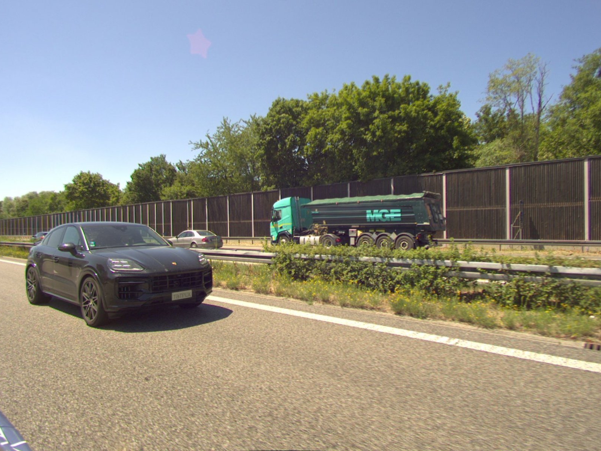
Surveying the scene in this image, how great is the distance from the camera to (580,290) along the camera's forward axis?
6.05 metres

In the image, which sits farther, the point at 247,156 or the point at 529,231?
the point at 247,156

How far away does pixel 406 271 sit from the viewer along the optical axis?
7760 mm

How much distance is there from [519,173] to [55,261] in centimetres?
2571

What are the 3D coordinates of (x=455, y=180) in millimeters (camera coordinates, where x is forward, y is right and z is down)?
(26892, 10869, -3111)

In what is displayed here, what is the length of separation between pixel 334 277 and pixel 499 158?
3033 centimetres

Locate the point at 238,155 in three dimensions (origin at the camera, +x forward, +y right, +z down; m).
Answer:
(40.05, -6.75, -7.30)

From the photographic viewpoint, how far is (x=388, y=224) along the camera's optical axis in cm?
2142

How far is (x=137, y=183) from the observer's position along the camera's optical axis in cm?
5310

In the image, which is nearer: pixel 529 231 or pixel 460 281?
pixel 460 281

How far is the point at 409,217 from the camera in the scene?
2061 cm

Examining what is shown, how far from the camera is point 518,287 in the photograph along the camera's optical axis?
266 inches

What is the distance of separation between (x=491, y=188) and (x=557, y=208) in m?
3.77

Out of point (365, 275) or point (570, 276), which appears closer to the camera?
point (570, 276)

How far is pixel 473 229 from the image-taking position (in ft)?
63.1

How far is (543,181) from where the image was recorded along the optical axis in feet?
77.5

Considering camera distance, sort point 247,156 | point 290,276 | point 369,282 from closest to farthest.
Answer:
1. point 369,282
2. point 290,276
3. point 247,156

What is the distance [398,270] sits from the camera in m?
7.93

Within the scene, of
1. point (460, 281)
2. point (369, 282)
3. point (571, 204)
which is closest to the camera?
point (460, 281)

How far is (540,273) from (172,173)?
5502cm

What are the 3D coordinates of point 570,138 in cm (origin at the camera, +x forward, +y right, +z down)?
(2719, 1898, -593)

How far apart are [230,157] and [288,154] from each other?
975 centimetres

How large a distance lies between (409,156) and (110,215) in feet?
163
